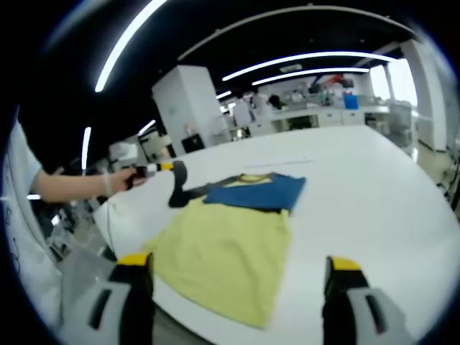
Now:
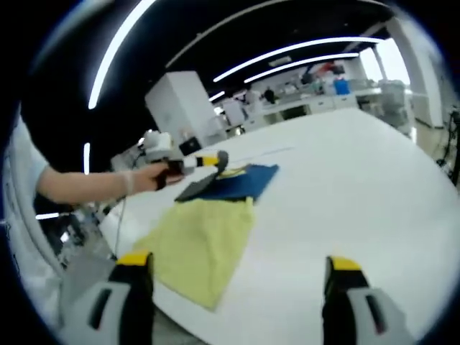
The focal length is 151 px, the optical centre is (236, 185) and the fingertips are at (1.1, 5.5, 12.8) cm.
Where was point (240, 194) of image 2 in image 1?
[271, 204]
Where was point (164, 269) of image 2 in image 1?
[182, 277]
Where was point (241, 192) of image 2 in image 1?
[272, 203]
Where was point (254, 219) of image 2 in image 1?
[290, 231]
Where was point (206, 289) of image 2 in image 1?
[250, 306]
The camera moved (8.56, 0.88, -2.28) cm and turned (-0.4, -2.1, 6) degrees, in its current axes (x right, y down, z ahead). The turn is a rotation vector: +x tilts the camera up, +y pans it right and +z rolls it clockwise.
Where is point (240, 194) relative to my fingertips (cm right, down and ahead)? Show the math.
In image 1: (271, 204)
Lens distortion: small
Corrected for the turn = (271, 204) rotated by (0.4, 2.1, -6) degrees = (279, 199)
Shift in x = 279 - 240 = 39 px
Pixels from centre = 279 - 236 = 43 px
Depth = (focal length * move right - pixels from centre * move ahead) / shift = (151 * 8.56 - 43 * (-2.28)) / 39 = (1292.56 - (-98.04)) / 39 = 1390.6 / 39 = 35.7 cm
Right of the camera = (x - centre x) * depth / focal length = (240 - 236) * 35.7 / 151 = 0.9 cm
Down from the camera = (y - centre y) * depth / focal length = (194 - 185) * 35.7 / 151 = 2.1 cm
From the fingertips = (right, down, depth) - fingertips = (0.9, 2.1, 35.7) - (1.1, 5.5, 12.8) = (-0.2, -3.4, 22.9) cm
Is that point where the fingertips would close? no
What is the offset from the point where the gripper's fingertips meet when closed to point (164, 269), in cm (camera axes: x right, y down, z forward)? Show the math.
In image 1: (182, 277)
Lens distortion: too large to triangulate
Estimated depth ~ 24.7 cm
Right of the camera ~ -14.7 cm
Down from the camera ~ 17.1 cm
From the fingertips = (right, down, depth) - fingertips = (-14.7, 17.1, 24.7) - (1.1, 5.5, 12.8) = (-15.8, 11.6, 11.9) cm
Is that point where the fingertips would close? no
